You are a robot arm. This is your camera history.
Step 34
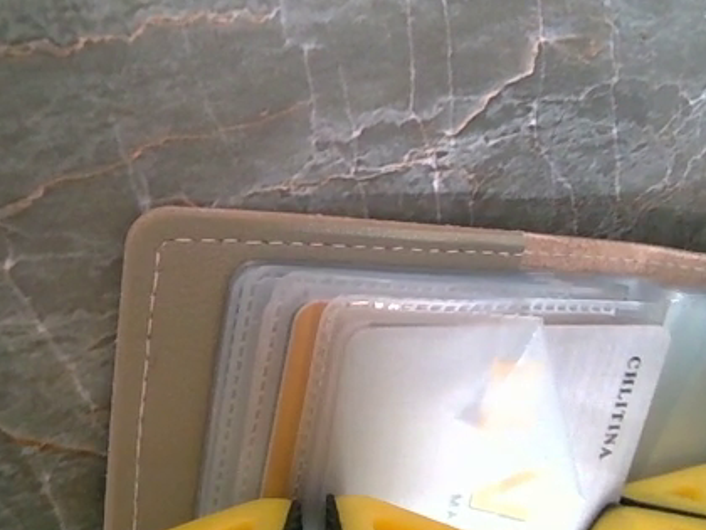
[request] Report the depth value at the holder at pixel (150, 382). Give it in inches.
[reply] 3.3
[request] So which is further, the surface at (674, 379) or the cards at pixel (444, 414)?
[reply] surface at (674, 379)
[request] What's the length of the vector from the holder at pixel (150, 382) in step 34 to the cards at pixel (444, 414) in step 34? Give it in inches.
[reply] 1.6
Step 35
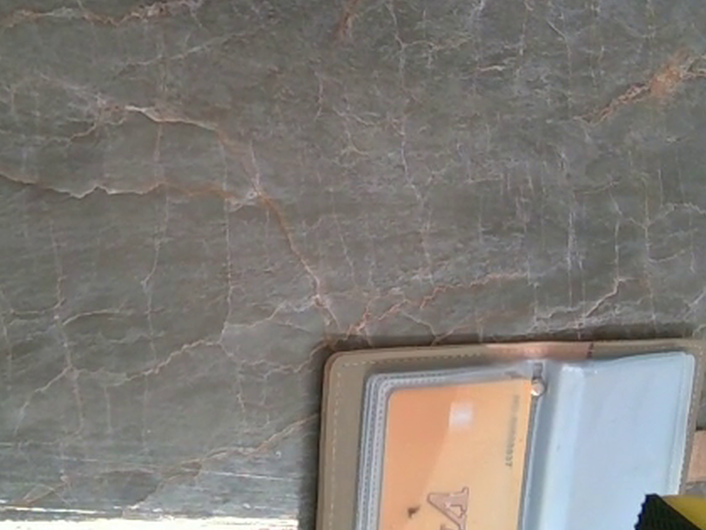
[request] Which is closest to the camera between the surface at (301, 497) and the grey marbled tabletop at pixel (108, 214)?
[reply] grey marbled tabletop at pixel (108, 214)
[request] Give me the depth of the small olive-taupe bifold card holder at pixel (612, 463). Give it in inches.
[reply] 9.5
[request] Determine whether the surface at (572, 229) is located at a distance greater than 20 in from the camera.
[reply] No
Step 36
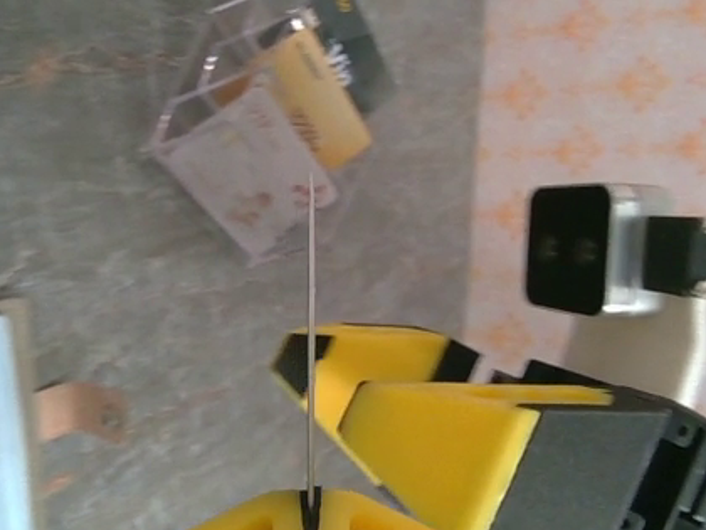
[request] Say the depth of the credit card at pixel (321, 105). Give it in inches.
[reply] 13.5
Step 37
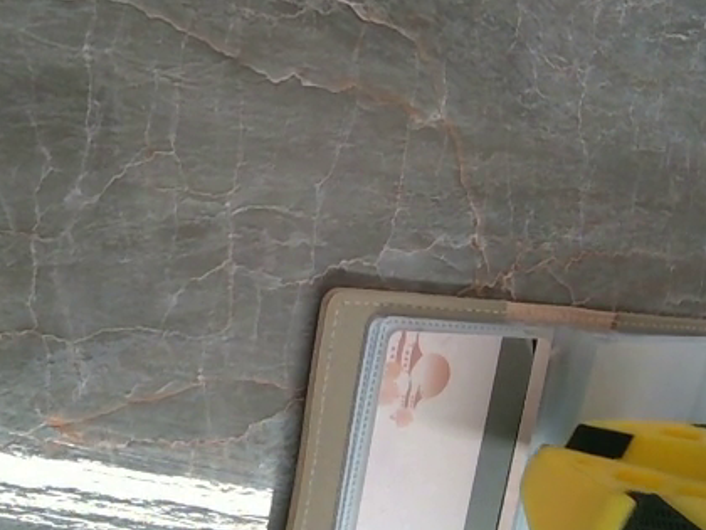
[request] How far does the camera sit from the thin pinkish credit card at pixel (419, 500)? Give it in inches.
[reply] 7.5
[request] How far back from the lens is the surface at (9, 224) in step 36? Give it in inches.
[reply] 9.5
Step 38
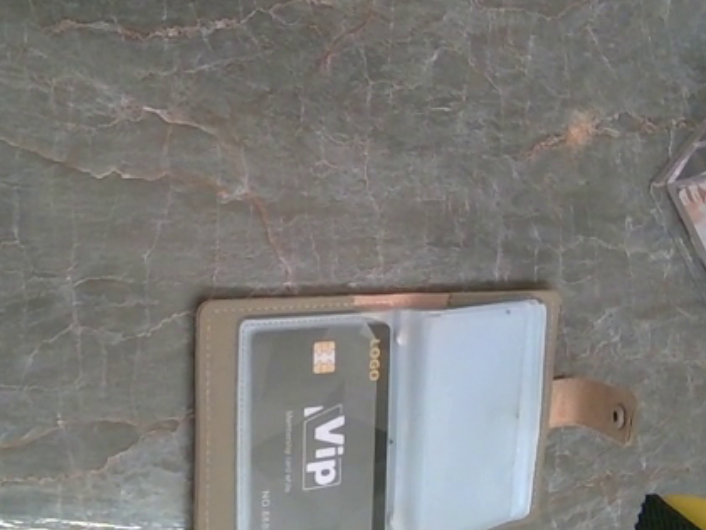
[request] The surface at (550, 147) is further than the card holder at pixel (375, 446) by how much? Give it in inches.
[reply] 1.7
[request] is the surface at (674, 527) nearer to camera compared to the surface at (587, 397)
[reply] Yes
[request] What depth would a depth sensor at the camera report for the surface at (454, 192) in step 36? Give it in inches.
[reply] 27.3
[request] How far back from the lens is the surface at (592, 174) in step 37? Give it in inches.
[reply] 8.1
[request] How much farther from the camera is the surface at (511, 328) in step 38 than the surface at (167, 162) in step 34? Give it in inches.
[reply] 7.5
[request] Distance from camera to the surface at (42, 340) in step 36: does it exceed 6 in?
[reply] Yes
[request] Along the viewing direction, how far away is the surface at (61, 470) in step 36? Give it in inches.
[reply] 10.5
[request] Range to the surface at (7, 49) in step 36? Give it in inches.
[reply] 9.3
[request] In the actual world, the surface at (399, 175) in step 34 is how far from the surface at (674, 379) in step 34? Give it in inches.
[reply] 2.7
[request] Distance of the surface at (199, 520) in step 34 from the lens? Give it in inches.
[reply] 3.1
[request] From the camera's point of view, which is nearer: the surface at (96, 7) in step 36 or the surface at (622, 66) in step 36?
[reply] surface at (96, 7) in step 36
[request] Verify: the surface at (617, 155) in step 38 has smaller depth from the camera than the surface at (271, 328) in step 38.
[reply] No
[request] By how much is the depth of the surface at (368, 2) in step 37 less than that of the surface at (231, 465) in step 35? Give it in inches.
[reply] 1.0
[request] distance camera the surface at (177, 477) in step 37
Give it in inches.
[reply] 6.6
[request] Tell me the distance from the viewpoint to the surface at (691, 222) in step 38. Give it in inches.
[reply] 12.7
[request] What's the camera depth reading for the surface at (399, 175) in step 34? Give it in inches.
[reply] 3.7
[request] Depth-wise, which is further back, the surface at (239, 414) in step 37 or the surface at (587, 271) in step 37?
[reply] surface at (587, 271) in step 37
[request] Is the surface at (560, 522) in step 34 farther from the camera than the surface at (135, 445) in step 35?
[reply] No
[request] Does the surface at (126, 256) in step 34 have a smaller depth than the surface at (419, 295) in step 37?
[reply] Yes
